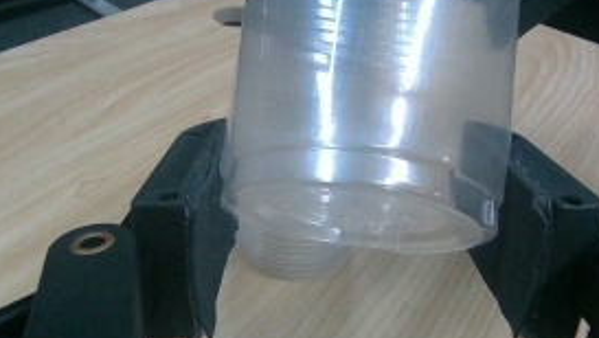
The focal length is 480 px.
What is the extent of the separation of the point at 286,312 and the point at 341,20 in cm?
19.6

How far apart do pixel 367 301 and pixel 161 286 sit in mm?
193

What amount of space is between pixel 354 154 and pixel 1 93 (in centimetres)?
37.8

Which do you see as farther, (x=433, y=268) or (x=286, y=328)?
(x=433, y=268)

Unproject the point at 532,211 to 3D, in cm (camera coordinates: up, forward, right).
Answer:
(-0.7, 7.6, 3.7)

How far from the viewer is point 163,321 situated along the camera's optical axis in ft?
0.261

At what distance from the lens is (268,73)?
0.079m

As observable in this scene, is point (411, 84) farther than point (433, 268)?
No

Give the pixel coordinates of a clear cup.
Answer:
(376, 64)

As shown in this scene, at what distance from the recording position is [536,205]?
7.5cm

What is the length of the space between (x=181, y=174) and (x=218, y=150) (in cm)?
1.3

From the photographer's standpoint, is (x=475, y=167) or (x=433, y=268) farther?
(x=433, y=268)

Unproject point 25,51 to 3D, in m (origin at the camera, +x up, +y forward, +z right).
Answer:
(0.102, 0.407, -0.238)

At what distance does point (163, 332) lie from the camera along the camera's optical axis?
0.081 m

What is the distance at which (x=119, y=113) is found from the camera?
0.356 m

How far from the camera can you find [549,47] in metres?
0.501

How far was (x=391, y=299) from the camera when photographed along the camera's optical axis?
0.256m

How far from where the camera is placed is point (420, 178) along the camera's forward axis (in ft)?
0.232
